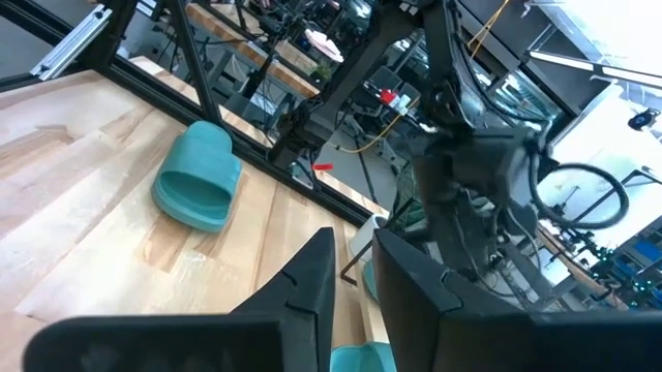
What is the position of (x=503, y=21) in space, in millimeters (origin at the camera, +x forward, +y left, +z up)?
(4342, -2255, 2095)

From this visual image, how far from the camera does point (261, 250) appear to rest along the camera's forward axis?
1.573 feet

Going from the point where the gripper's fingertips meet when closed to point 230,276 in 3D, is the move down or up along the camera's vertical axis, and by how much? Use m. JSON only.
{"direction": "down", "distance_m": 0.094}

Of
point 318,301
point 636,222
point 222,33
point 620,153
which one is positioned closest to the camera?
point 318,301

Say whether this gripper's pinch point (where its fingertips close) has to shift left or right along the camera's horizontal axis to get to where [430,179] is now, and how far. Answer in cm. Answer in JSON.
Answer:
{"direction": "right", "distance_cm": 10.3}

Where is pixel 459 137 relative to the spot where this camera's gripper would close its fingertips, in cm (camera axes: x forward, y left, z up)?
(25.4, -13.0, 6.7)

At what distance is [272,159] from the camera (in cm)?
67.0

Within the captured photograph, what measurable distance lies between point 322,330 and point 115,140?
0.51 metres

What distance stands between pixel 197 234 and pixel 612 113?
5.66 meters

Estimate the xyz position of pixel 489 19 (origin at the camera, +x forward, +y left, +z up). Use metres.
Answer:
(4.345, -2.081, 2.123)

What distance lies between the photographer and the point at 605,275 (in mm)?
2932

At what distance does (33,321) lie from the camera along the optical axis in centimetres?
25.2

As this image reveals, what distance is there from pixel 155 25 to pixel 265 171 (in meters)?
1.26

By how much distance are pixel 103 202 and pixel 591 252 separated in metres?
3.91

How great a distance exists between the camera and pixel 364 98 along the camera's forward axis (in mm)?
4508

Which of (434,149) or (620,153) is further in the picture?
(620,153)

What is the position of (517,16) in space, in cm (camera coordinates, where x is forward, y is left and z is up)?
(428.8, -241.4, 213.7)

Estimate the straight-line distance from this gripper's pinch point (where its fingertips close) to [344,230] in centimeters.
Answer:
58.4

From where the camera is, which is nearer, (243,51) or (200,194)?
(200,194)

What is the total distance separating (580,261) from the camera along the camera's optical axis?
3089 millimetres

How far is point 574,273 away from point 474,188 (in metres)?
3.23

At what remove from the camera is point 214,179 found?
1.466 ft

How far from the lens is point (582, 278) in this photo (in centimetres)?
279.8

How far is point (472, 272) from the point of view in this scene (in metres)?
0.36

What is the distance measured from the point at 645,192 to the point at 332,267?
455.1 centimetres

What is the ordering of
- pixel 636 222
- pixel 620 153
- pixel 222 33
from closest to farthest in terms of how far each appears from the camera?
pixel 222 33, pixel 636 222, pixel 620 153
